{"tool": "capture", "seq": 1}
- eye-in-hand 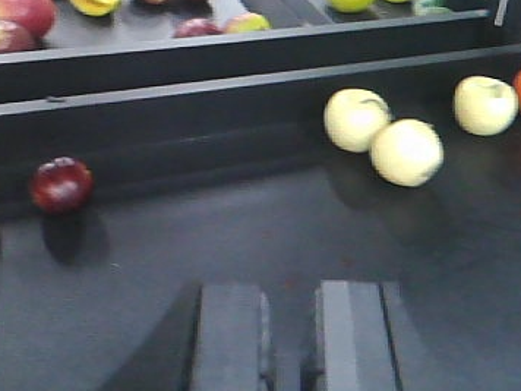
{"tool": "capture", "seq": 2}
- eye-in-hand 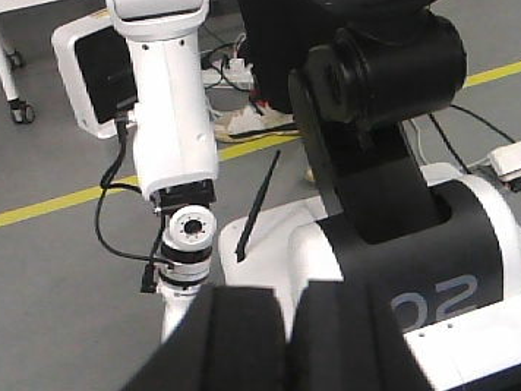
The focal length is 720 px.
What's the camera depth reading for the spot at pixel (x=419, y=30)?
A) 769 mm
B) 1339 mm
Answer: A) 769 mm
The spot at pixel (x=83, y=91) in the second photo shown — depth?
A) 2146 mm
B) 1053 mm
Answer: A) 2146 mm
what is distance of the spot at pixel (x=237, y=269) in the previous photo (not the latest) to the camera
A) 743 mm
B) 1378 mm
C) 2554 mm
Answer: A) 743 mm
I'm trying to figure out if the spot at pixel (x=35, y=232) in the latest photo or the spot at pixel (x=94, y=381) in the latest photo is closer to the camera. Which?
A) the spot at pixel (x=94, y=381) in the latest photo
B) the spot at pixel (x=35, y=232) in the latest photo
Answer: A) the spot at pixel (x=94, y=381) in the latest photo
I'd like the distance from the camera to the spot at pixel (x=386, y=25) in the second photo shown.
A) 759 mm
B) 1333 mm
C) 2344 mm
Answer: A) 759 mm
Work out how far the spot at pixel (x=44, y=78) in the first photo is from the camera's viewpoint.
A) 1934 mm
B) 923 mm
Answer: B) 923 mm
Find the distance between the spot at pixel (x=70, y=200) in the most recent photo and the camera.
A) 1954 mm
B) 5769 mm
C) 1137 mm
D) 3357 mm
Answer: A) 1954 mm
